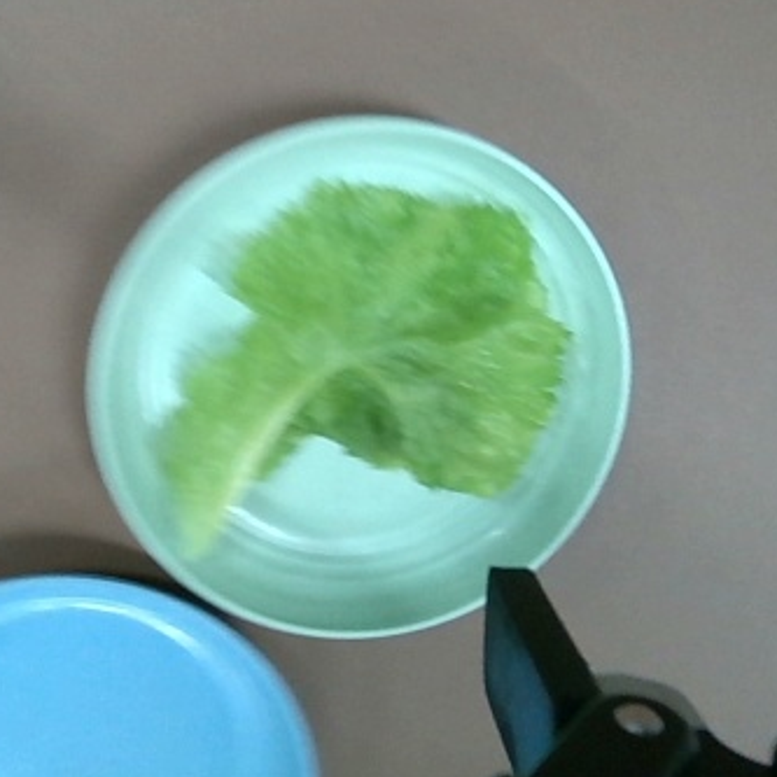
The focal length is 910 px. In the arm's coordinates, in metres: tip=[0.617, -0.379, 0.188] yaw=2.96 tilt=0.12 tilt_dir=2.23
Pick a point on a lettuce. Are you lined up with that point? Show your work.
Lettuce: at (386, 351)
Spot straight below the gripper: (204, 362)
Gap right in the picture ≈ 0.066 m
Gap up in the picture ≈ 0.004 m
Picture right, in the arm's axes = (cos(yaw), sin(yaw)) = (cos(2.96), sin(2.96)) = (-0.984, 0.181)
Picture up, in the arm's axes = (-sin(yaw), cos(yaw)) = (-0.181, -0.984)
Move = gap right × picture right + gap up × picture up = 0.066 × (-0.984, 0.181) + 0.004 × (-0.181, -0.984) = (-0.066, 0.008) m
New position = tip + move = (0.617, -0.379) + (-0.066, 0.008) = (0.551, -0.371) m
Distance to move = √((-0.066)² + 0.008²) = 0.066 m
Lined up (within 0.02 m)? 0.066 ≥ 0.02, so no
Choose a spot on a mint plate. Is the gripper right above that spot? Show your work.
Mint plate: at (127, 404)
Spot straight below the gripper: (204, 362)
Gap right in the picture ≈ -0.029 m
Gap up in the picture ≈ -0.013 m
Picture right, in the arm's axes = (cos(yaw), sin(yaw)) = (cos(2.96), sin(2.96)) = (-0.984, 0.181)
Picture up, in the arm's axes = (-sin(yaw), cos(yaw)) = (-0.181, -0.984)
Move = gap right × picture right + gap up × picture up = -0.029 × (-0.984, 0.181) + (-0.013) × (-0.181, -0.984) = (0.031, 0.008) m
New position = tip + move = (0.617, -0.379) + (0.031, 0.008) = (0.648, -0.371) m
Distance to move = √(0.031² + 0.008²) = 0.032 m
Lined up (within 0.02 m)? 0.032 ≥ 0.02, so no
